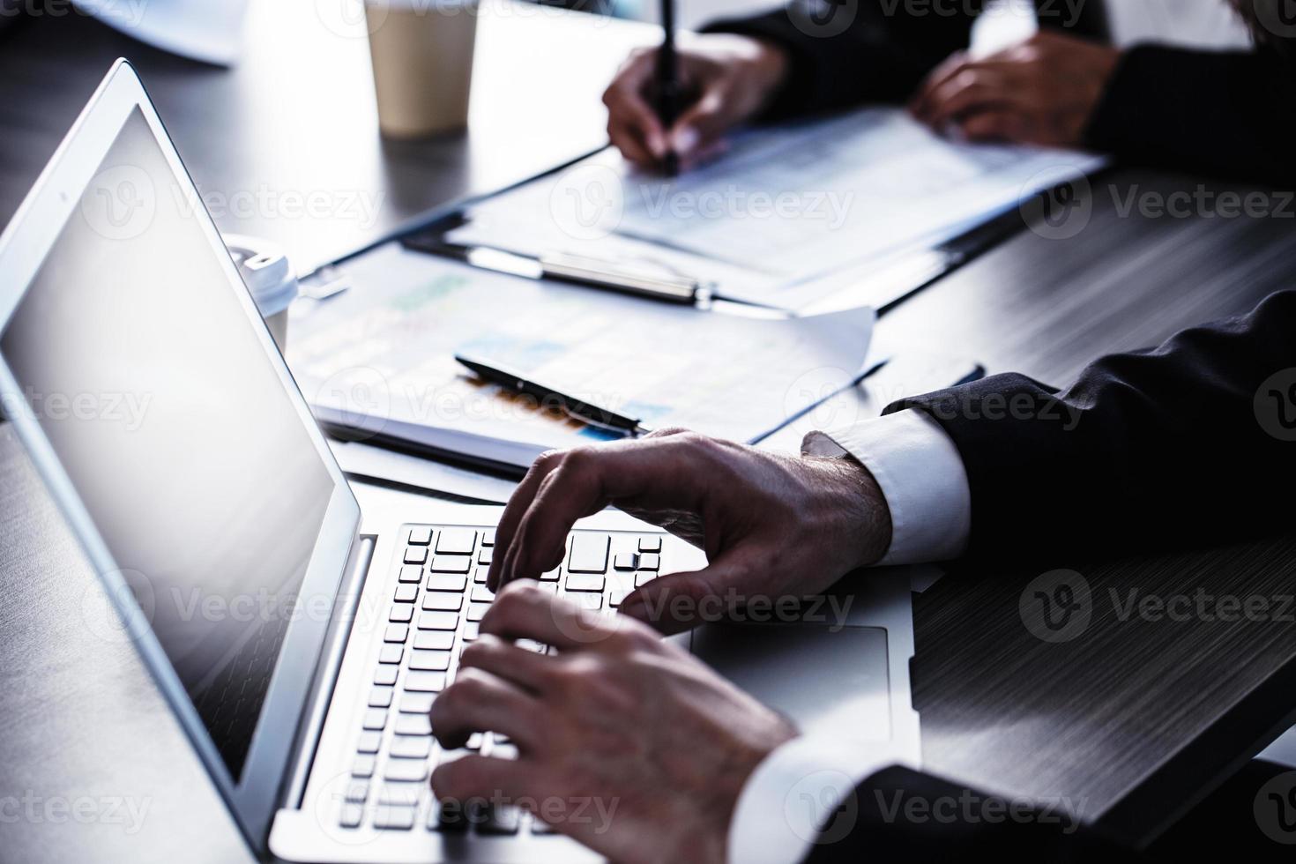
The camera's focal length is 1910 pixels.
the black pen on papers at [554, 398]/the surface at [1004, 694] farther from lens	the black pen on papers at [554, 398]
deeper of the surface at [1219, 429] and the surface at [799, 208]	the surface at [799, 208]
dist the white shirt cuff at [910, 480] to the laptop keyboard at [433, 662]	27.2 cm
the laptop keyboard distance from lens	95.0 cm
camera depth of the white shirt cuff at [910, 480]	102.0 cm
Distance (the black pen on papers at [554, 398], the surface at [646, 493])	19.5 cm
camera depth of the surface at [646, 493]	97.7 cm
